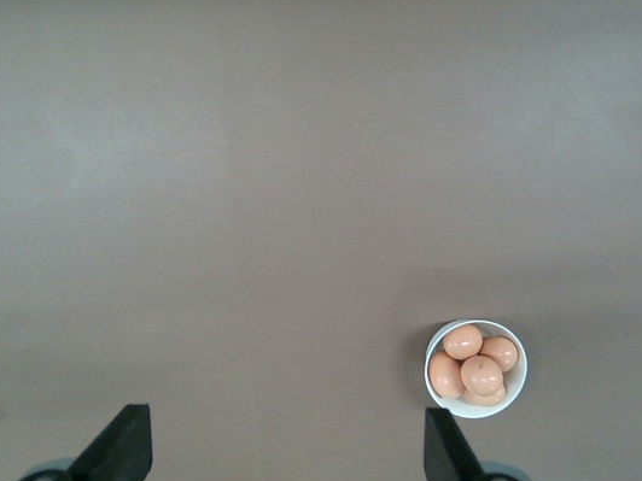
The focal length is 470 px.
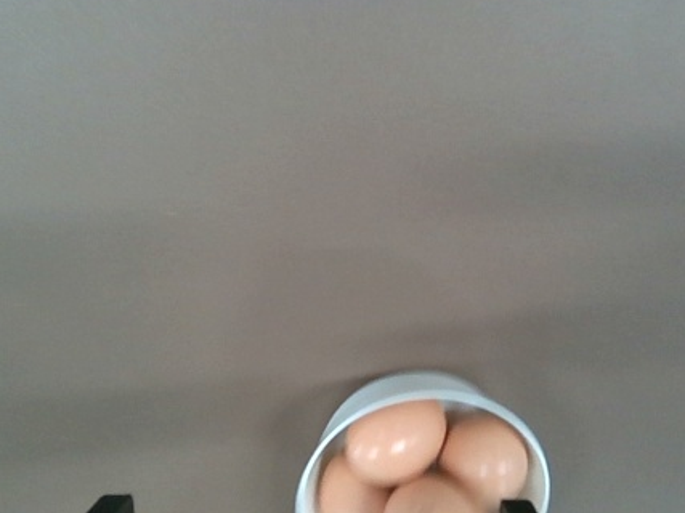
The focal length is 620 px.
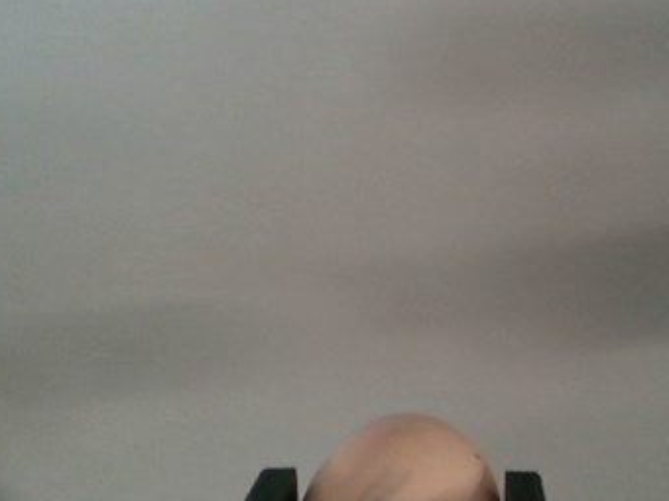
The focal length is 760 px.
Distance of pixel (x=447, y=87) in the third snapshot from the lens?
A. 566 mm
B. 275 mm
B
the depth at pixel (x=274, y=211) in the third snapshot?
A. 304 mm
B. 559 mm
A
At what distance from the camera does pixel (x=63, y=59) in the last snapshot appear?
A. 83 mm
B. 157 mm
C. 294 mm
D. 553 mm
C
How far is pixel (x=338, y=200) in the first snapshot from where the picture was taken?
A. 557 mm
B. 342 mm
A
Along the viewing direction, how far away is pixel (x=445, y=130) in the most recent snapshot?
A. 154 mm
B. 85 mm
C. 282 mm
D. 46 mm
C
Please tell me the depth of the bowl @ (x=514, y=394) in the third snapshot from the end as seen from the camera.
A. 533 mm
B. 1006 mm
A
